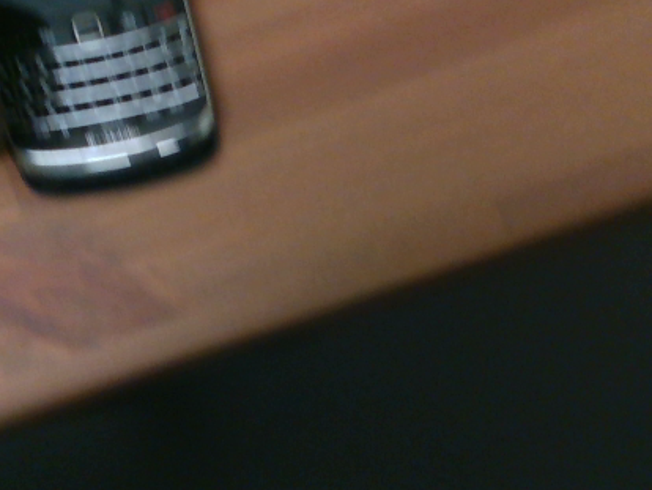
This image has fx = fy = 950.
If you measured straight from the spot at pixel [93, 2] to the spot at pixel [144, 120] with a ruler, what would you get, in metres? 0.036 m.
Determine whether the spot at pixel [375, 196] is positioned at a distance of less than 0.64 m from the camera. (yes/no) Yes.
distance camera the spot at pixel [144, 120]
I need it in metres. 0.283 m.
Report the depth value at the spot at pixel [93, 2]. I need it in metres. 0.280 m.
From the camera, how far is the spot at pixel [85, 207], in metres? 0.293 m.
Measure the straight-line distance from the spot at pixel [107, 256] to the spot at pixel [85, 207]. I need it in metres. 0.016 m.
Where along the depth axis is the spot at pixel [482, 333], counting from the camera, in metres? 0.279 m.
